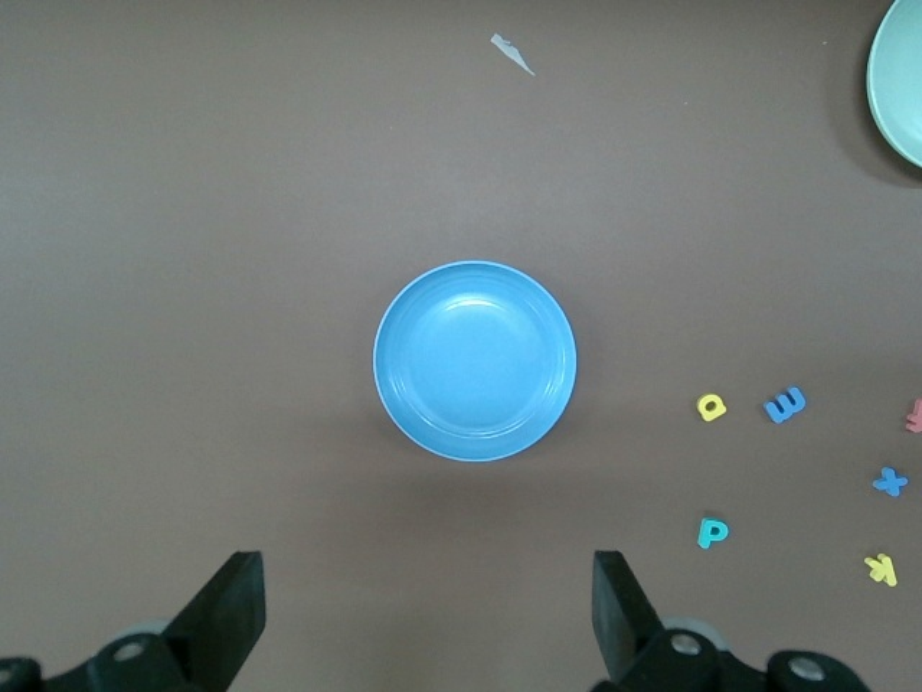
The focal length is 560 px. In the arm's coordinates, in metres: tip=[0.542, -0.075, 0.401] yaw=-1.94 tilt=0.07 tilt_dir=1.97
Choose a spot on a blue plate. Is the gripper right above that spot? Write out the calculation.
Blue plate: at (476, 349)
Spot straight below the gripper: (476, 359)
Gap right in the picture ≈ 0.000 m
Gap up in the picture ≈ 0.010 m
Picture right, in the arm's axes = (cos(yaw), sin(yaw)) = (cos(-1.94), sin(-1.94)) = (-0.361, -0.933)
Picture up, in the arm's axes = (-sin(yaw), cos(yaw)) = (0.933, -0.361)
Move = gap right * picture right + gap up * picture up = 0.000 * (-0.361, -0.933) + 0.010 * (0.933, -0.361) = (0.009, -0.004) m
Goal = tip + move = (0.542, -0.075) + (0.009, -0.004) = (0.551, -0.079) m
Distance to move = sqrt(0.009^2 + (-0.004)^2) = 0.010 m
Lined up (within 0.02 m)? 0.010 < 0.02, so yes
